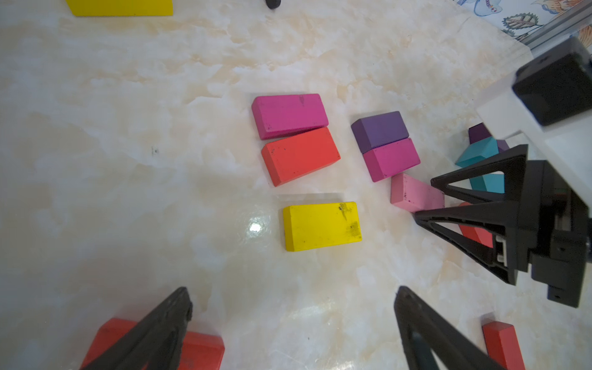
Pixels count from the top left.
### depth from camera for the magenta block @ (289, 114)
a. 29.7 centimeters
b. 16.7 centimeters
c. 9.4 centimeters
b

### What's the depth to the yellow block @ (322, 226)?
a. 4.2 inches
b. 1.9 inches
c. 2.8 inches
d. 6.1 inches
d

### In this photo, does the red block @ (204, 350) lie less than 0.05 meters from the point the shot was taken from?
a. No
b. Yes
a

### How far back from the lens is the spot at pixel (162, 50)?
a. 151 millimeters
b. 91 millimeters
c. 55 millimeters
a

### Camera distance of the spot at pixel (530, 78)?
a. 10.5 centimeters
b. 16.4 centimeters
a

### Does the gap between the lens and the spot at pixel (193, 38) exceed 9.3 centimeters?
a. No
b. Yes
b

